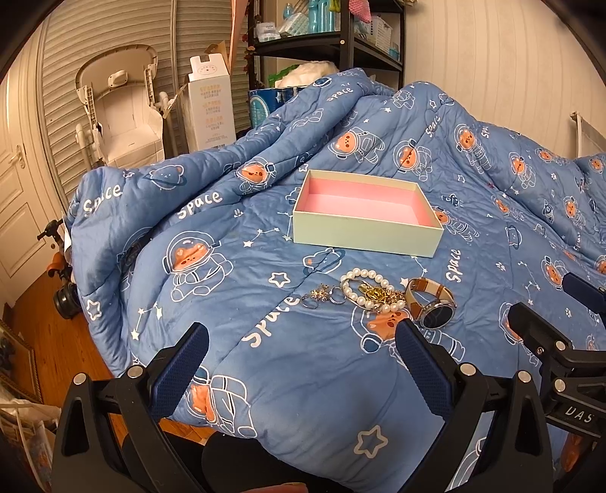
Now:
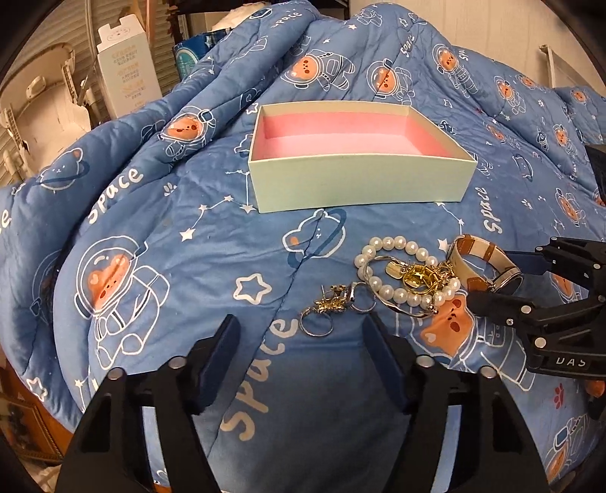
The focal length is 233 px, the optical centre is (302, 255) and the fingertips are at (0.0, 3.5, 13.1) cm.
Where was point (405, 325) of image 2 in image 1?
[358, 315]
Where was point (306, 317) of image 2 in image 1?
[305, 299]
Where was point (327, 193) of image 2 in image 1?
[337, 239]
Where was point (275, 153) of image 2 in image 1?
[312, 206]
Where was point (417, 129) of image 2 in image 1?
[418, 202]
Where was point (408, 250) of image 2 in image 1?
[376, 279]
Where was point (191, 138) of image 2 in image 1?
[257, 181]
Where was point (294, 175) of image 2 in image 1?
[319, 225]
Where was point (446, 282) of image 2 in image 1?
[395, 301]
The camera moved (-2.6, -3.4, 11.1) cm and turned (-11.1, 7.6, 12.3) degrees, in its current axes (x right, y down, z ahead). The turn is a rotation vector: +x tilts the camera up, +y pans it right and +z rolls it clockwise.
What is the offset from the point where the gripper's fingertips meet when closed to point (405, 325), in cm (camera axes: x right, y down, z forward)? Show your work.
Match in image 1: (358, 315)
Lens distortion: noticeable, but triangulation still works here
With the camera's turn undone = (358, 315) rotated by (11.1, -7.6, -12.3) degrees = (331, 259)
Shift in x = 331 - 405 = -74 px
Pixels from centre = 331 - 302 = 29 px
Depth = (focal length * move right - pixels from centre * move ahead) / shift = (233 * (-2.6) - 29 * 11.1) / (-74) = (-605.8 - 321.9) / (-74) = -927.7 / (-74) = 12.5 cm
Right of the camera: about 6.2 cm
Down from the camera: about 4.2 cm
From the fingertips = (right, down, depth) - fingertips = (6.2, 4.2, 12.5) - (0.0, 3.5, 13.1) = (6.2, 0.7, -0.6) cm
Would closing now pinch that exact spot? no
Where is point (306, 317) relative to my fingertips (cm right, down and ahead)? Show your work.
Match in image 1: (305, 299)
Lens distortion: small
With the camera's turn undone = (305, 299) rotated by (11.1, -7.6, -12.3) degrees = (279, 255)
Shift in y = 255 - 317 = -62 px
Pixels from centre = 255 - 255 = 0 px
Depth = (focal length * move down - pixels from centre * move ahead) / shift = (233 * (-3.4) - 0 * 11.1) / (-62) = (-792.2 - 0) / (-62) = -792.2 / (-62) = 12.8 cm
Right of the camera = (x - centre x) * depth / focal length = (306 - 302) * 12.8 / 233 = 0.2 cm
Down from the camera = (y - centre y) * depth / focal length = (317 - 255) * 12.8 / 233 = 3.4 cm
From the fingertips = (right, down, depth) - fingertips = (0.2, 3.4, 12.8) - (0.0, 3.5, 13.1) = (0.2, -0.1, -0.3) cm
Would closing now pinch that exact spot? yes
